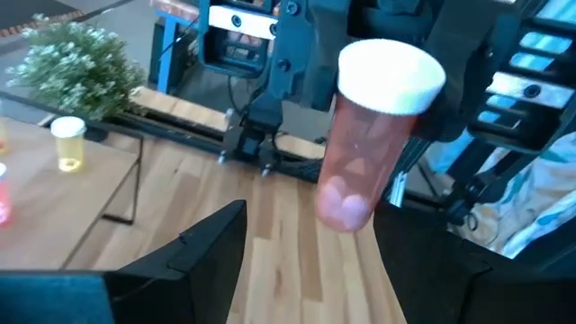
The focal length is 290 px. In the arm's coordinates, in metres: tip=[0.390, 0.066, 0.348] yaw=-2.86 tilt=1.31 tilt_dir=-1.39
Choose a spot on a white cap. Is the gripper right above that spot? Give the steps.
White cap: pixel (391, 75)
Where the gripper would land: (316, 215)
Gap right in the image ≈ 0.001 m
Gap up in the image ≈ 0.006 m
Image right, in the arm's axes = (cos(yaw), sin(yaw)) = (cos(-2.86), sin(-2.86)) = (-0.961, -0.278)
Image up, in the arm's axes = (-sin(yaw), cos(yaw)) = (0.278, -0.961)
Move = gap right * image right + gap up * image up = 0.001 * (-0.961, -0.278) + 0.006 * (0.278, -0.961) = (0.001, -0.006) m
Goal = tip + move = (0.390, 0.066) + (0.001, -0.006) = (0.391, 0.060) m
Length of the move = sqrt(0.001^2 + (-0.006)^2) = 0.006 m
Lined up (within 0.02 m)? 0.006 < 0.02, so yes
